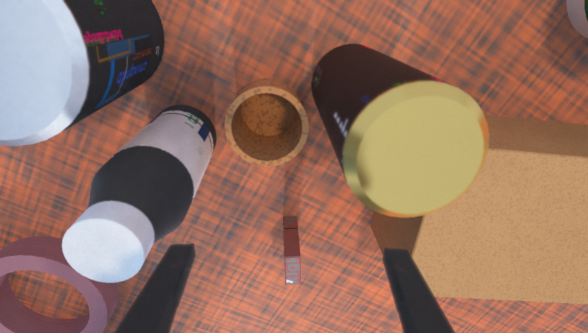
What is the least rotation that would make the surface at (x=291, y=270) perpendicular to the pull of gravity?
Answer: 0 deg
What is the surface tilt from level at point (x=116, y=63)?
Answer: 90 deg
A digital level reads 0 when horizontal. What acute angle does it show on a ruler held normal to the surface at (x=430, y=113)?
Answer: 90 deg
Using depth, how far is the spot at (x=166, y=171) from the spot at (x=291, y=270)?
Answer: 12.1 centimeters
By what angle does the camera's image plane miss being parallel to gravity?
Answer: 66 deg
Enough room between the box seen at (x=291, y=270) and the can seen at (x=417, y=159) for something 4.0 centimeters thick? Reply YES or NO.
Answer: YES
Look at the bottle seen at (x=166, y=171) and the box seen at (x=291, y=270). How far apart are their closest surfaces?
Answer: 7.5 centimeters
